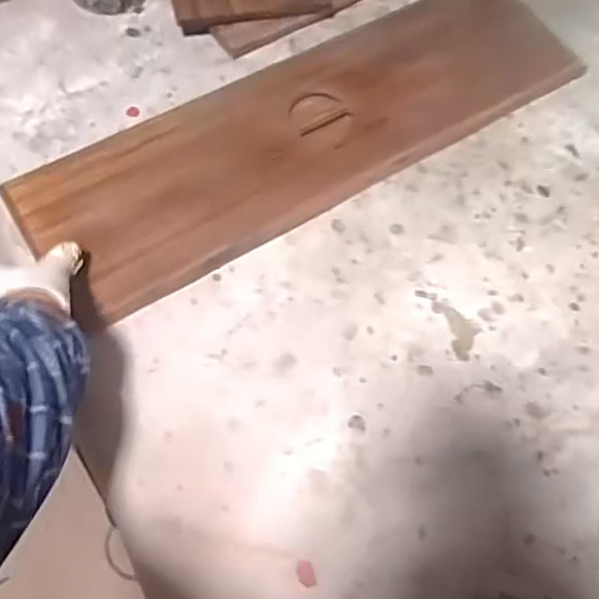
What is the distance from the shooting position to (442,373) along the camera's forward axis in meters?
0.64

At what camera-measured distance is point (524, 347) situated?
655 millimetres

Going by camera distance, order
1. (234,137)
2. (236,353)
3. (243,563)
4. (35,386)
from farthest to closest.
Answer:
(234,137), (236,353), (243,563), (35,386)

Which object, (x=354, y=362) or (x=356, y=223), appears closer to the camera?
(x=354, y=362)

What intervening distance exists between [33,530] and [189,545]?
662 millimetres

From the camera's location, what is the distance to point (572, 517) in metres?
0.59

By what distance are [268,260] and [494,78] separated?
35.1cm

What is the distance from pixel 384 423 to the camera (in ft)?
2.00

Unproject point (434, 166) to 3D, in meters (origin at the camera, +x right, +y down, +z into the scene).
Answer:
(0.145, -0.143, 0.720)

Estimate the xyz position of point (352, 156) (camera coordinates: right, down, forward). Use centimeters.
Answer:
(5.6, -15.2, 70.8)

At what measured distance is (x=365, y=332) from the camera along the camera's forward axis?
2.111 feet

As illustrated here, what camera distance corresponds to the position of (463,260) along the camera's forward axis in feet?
2.25

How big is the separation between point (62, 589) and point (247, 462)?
0.72 m

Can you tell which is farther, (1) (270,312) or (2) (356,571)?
(1) (270,312)

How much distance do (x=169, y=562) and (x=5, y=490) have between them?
0.732 ft

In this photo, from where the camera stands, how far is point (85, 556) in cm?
115.8

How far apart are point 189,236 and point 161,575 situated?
0.30m

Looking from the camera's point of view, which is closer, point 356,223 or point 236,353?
point 236,353

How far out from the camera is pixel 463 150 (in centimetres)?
73.3

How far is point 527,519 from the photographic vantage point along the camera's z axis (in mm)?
577

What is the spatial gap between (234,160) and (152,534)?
362 millimetres

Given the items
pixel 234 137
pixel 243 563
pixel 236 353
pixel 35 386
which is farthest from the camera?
pixel 234 137

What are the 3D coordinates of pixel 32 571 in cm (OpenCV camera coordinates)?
(-43.1, 43.8, 109.7)
